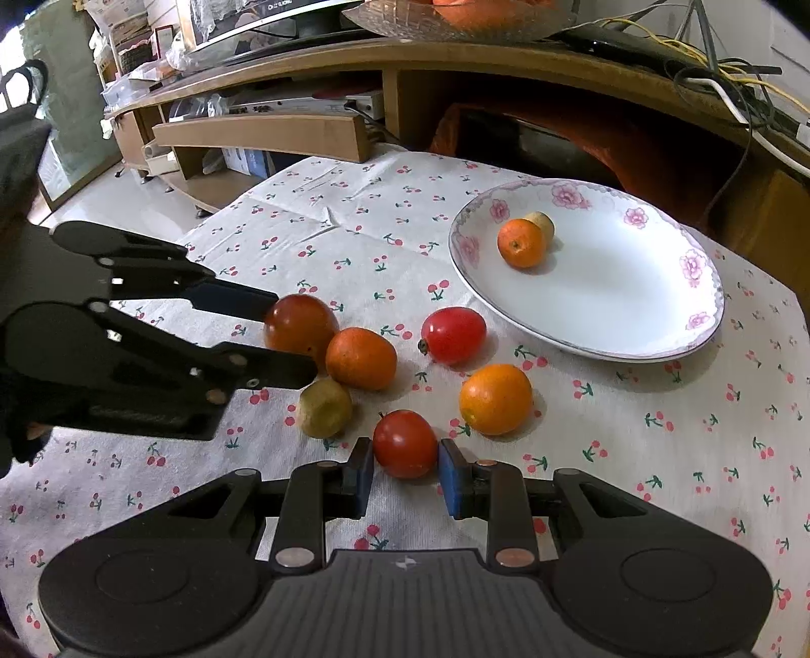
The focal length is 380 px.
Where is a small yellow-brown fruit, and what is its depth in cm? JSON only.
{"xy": [325, 407], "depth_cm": 17.1}
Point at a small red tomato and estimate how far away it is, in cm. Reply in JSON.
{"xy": [405, 445], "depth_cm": 13.5}
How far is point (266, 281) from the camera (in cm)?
26.5
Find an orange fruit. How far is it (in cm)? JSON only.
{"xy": [360, 359], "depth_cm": 17.6}
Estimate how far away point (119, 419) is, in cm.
9.0
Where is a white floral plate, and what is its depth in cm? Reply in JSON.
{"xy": [633, 304], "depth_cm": 20.8}
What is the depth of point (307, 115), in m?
0.369
